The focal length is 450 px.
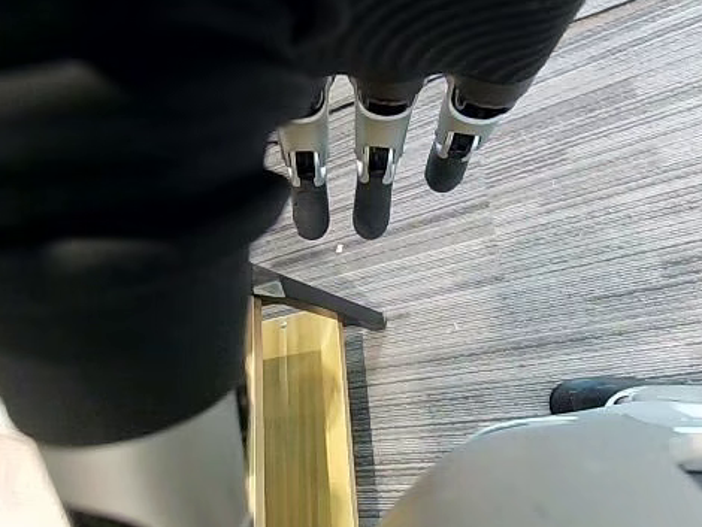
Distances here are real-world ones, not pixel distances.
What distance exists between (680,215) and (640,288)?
0.306ft

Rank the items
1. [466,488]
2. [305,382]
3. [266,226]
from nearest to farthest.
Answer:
[266,226], [466,488], [305,382]

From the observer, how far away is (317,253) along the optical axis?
0.73 metres

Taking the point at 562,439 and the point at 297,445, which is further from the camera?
the point at 297,445

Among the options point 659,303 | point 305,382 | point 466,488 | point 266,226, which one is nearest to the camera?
point 266,226

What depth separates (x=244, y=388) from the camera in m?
0.07

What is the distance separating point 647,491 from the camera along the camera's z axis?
0.273 feet

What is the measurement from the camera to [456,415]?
57.3 centimetres

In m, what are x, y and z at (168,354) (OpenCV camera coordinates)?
(-0.022, 0.011, 0.054)

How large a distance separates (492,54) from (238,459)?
0.258 ft

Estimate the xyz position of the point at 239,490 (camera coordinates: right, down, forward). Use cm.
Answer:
(-1.7, 3.4, 6.9)

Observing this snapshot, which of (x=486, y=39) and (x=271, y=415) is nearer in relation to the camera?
(x=486, y=39)

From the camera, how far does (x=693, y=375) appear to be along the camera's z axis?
46.8 centimetres

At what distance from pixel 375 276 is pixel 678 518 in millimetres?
595

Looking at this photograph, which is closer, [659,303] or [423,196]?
[659,303]

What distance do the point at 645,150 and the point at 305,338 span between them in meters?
0.48

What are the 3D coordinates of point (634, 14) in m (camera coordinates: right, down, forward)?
(0.367, -0.323, 0.570)

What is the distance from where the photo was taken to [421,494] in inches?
3.46

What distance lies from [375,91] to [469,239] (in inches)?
21.10

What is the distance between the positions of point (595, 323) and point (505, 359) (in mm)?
109

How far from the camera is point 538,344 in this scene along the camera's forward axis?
543 mm

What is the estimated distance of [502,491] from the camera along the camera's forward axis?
83 millimetres

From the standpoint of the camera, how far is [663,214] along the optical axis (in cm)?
51.0
